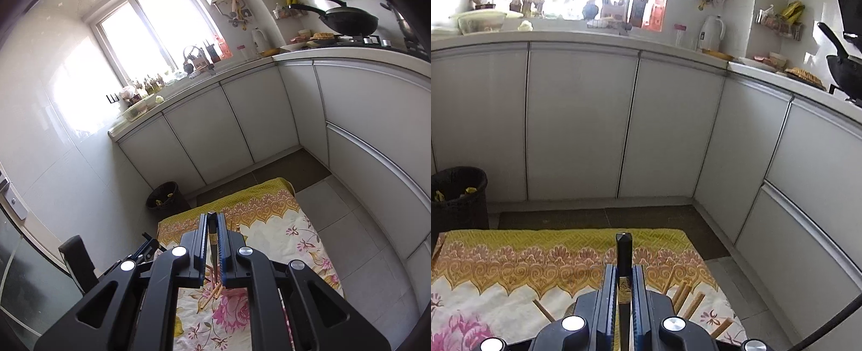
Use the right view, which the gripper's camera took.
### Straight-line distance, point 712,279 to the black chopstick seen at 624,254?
about 497 millimeters

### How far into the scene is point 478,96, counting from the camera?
about 766 millimeters

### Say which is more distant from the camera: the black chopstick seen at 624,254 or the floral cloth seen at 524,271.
the floral cloth

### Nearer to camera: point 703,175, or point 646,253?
point 646,253

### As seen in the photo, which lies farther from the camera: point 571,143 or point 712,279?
point 571,143

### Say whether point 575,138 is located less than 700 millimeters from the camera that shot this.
no

